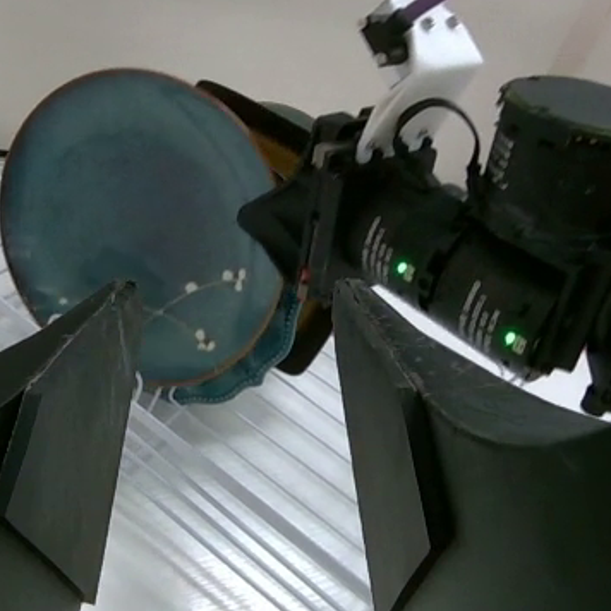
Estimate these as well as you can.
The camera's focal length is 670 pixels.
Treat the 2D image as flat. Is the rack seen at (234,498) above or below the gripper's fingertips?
Below
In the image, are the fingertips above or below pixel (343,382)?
Above
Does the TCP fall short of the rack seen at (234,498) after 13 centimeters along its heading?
No
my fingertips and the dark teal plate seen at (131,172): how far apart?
31.4 centimeters
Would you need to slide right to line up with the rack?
No
